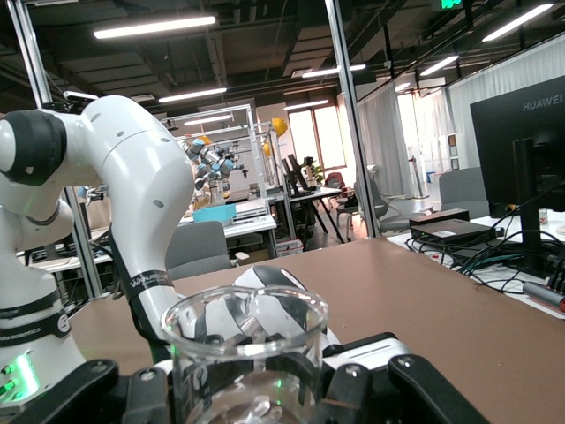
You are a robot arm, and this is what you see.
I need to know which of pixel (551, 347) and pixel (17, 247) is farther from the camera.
Pixel (17, 247)
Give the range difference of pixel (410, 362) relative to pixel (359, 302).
About -740 mm
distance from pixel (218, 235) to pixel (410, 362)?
About 2254 mm
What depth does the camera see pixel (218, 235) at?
About 2303 mm
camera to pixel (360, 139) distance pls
About 1405 mm
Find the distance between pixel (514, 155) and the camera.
About 846 mm
